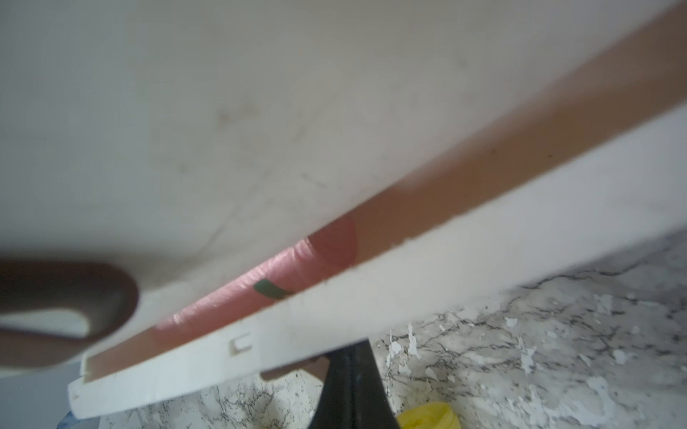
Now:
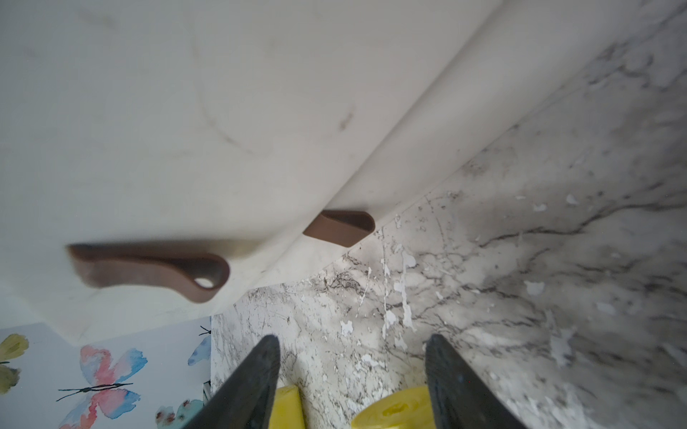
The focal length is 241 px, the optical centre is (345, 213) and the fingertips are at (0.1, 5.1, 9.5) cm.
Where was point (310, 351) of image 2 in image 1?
[293, 387]
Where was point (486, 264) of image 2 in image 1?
[479, 305]
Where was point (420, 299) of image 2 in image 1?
[425, 331]
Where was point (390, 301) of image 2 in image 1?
[396, 334]
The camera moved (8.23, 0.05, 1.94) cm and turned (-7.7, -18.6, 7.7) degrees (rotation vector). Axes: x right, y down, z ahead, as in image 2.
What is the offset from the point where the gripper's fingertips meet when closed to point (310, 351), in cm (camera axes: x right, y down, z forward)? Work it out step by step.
Match in image 1: (293, 387)
Lens distortion: small
With the camera's turn undone = (293, 387) rotated by (7.7, 18.6, -7.7) degrees = (393, 341)
Disparity in x = 393 - 310 = 83 px
Pixels from centre = 393 - 345 = 48 px
Depth = (focal length * move right - pixels from centre * move ahead) / disparity = (241 * 8.23 - 48 * 1.94) / 83 = (1983.43 - 93.12) / 83 = 1890.31 / 83 = 22.8 cm
Right of the camera ~ -3.3 cm
Down from the camera ~ 12.2 cm
From the fingertips = (right, down, depth) - fingertips = (-3.3, 12.2, 22.8) - (0.1, 5.1, 9.5) = (-3.4, 7.1, 13.3) cm
Is that point where the fingertips would close? no
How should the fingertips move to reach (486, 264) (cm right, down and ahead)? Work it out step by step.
Match in image 1: (479, 305)
Lens distortion: small
With the camera's turn undone = (479, 305) rotated by (7.7, 18.6, -7.7) degrees = (613, 262)
Disparity in x = 613 - 486 = 127 px
Pixels from centre = 613 - 345 = 268 px
Depth = (focal length * move right - pixels from centre * move ahead) / disparity = (241 * 8.23 - 268 * 1.94) / 127 = (1983.43 - 519.92) / 127 = 1463.51 / 127 = 11.5 cm
Right of the camera ~ 6.8 cm
Down from the camera ~ 2.3 cm
From the fingertips = (right, down, depth) - fingertips = (6.8, 2.3, 11.5) - (0.1, 5.1, 9.5) = (6.7, -2.8, 2.0) cm
Is that point where the fingertips would close? no
